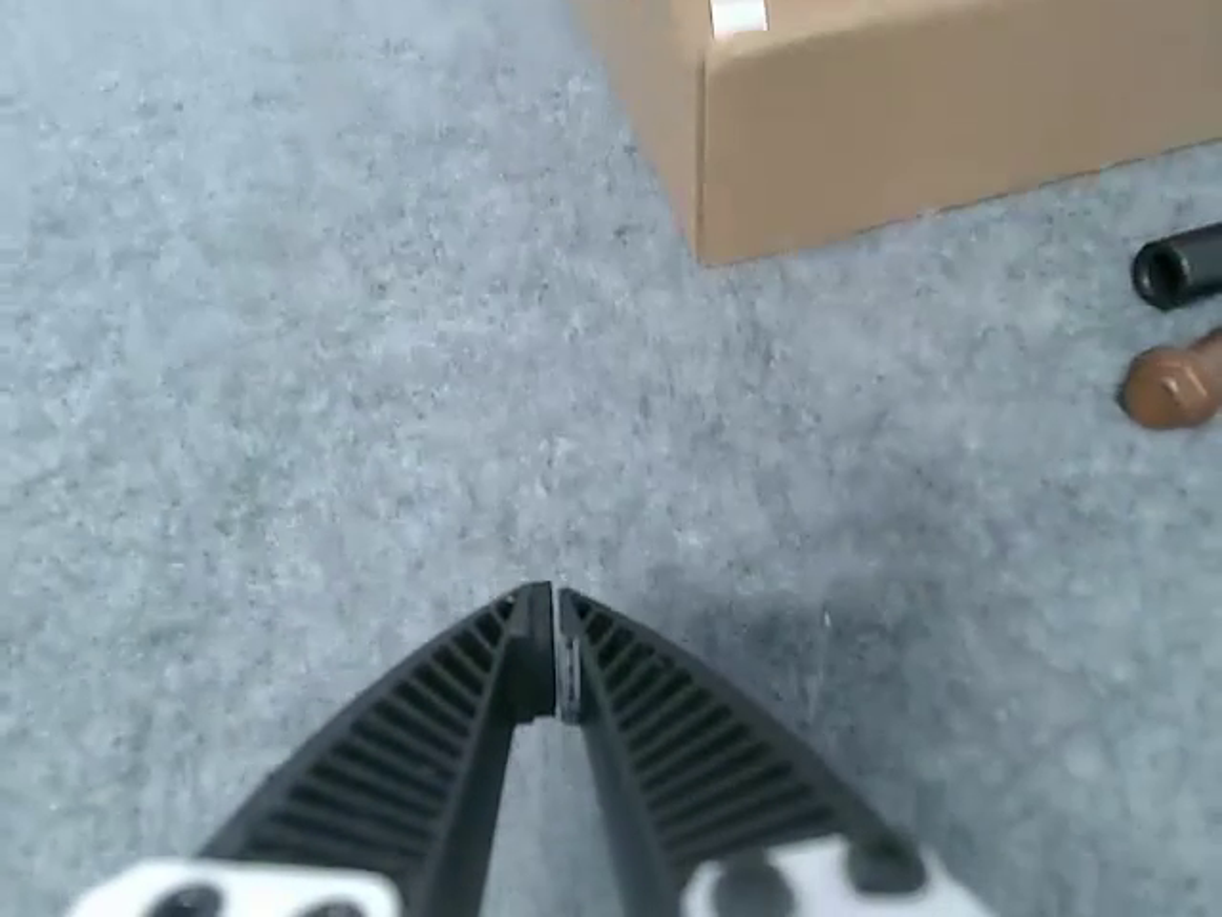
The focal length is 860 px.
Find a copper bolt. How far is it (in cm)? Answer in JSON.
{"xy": [1173, 386], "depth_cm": 19.2}
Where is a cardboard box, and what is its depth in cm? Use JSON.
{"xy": [804, 123], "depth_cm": 20.5}
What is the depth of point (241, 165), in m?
0.276
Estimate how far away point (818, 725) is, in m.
0.176
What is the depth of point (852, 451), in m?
0.207
